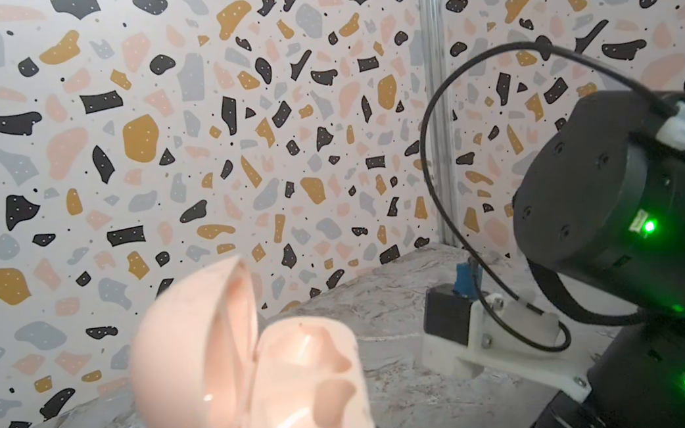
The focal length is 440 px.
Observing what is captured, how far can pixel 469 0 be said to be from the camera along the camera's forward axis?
89.1 cm

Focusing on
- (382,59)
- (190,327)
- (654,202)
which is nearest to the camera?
(190,327)

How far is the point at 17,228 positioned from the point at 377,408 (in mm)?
509

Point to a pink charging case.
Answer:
[297, 424]

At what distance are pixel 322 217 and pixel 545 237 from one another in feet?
2.259

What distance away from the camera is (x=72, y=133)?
1.877 ft

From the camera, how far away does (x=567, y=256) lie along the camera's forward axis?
6.71 inches

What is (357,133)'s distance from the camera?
2.897 feet

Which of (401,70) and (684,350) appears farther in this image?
(401,70)

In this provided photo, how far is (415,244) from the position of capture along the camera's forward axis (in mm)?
1027

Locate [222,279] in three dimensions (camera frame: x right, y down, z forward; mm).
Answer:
(-22, 11, 80)

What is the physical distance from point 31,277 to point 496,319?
1.947 feet

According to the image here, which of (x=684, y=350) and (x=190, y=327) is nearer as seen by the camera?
(x=190, y=327)

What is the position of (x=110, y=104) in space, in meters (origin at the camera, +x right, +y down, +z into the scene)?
(-0.329, -0.145, 0.597)

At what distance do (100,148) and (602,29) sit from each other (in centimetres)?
79.7

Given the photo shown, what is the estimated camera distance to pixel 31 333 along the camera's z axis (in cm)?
57.4

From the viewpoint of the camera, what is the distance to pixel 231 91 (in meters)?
0.710

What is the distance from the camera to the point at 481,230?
3.338ft
